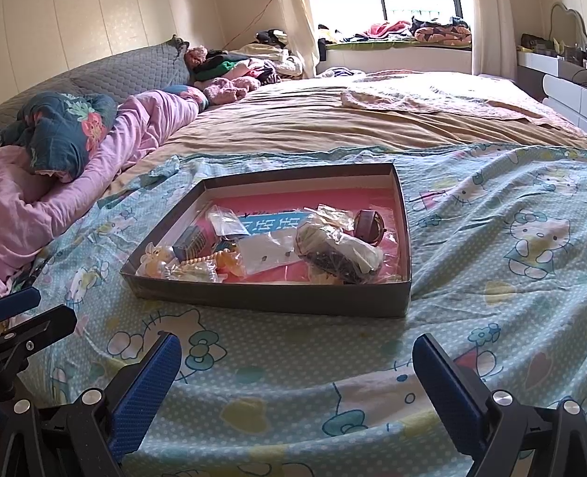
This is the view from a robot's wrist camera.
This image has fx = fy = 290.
Q: distance from pixel (503, 348) to pixel (370, 324)?
Options: 0.12 m | 0.07 m | 0.20 m | 0.35 m
A: 0.12 m
Q: How far is pixel (250, 111) located from pixel (460, 218)?
Options: 2.02 m | 1.00 m | 0.50 m
A: 1.00 m
Q: Please compute the straight-line distance between pixel (322, 37) and pixel (445, 243).
Options: 2.88 m | 1.88 m
A: 2.88 m
Q: Which of pixel (322, 37) or pixel (460, 218) is the shorter distance from the camera?
Options: pixel (322, 37) | pixel (460, 218)
A: pixel (460, 218)
Q: Give me the range from the camera to pixel (503, 348).
Options: 0.34 m | 0.48 m | 0.24 m | 0.17 m
A: 0.17 m
Q: Tell me how far into the scene pixel (445, 243) sits, measured from the camera.
Options: 0.42 m | 0.17 m | 0.27 m
A: 0.27 m
Q: Check whether the distance from the camera to pixel (370, 324) exceeds 0.1 m.
Options: Yes | No
A: Yes
